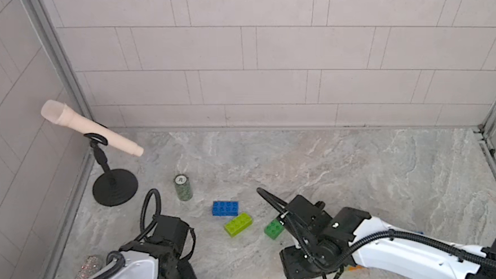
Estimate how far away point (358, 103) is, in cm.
119.9
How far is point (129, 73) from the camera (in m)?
1.094
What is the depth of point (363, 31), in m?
1.011
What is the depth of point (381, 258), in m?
0.573
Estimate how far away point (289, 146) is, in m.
1.174
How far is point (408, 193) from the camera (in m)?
1.070
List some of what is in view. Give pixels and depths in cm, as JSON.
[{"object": "green battery cell", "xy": [182, 182], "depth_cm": 101.1}, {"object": "black microphone stand", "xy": [115, 187], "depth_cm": 105.7}, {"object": "beige microphone", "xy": [58, 112], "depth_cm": 84.3}]
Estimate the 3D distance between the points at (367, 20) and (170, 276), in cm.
72.5
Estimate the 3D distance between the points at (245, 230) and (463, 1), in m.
0.734
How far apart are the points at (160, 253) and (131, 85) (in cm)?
62.0
